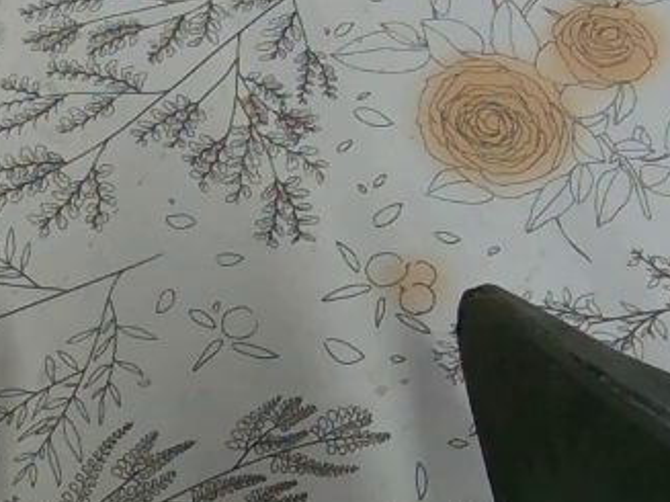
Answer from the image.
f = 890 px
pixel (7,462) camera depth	7.2 inches
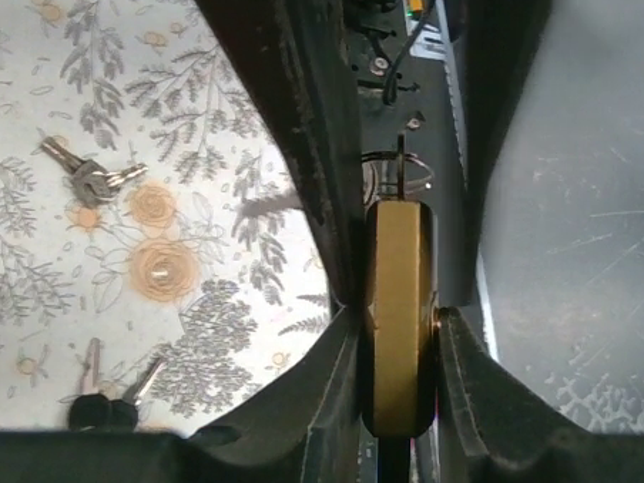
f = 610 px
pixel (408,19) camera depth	20.6 inches
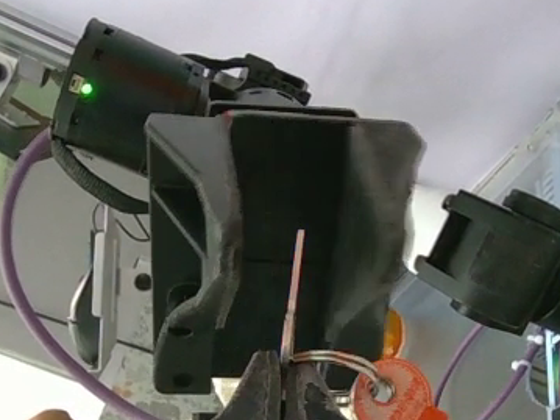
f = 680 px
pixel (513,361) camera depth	22.5 inches
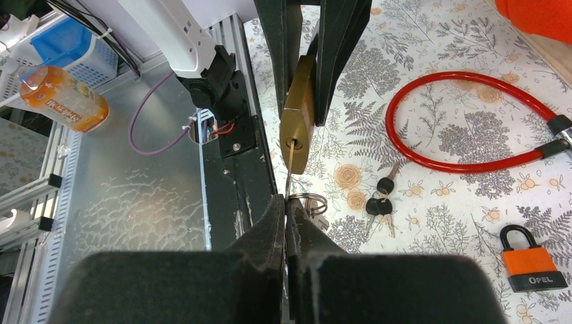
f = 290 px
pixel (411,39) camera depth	20.2 inches
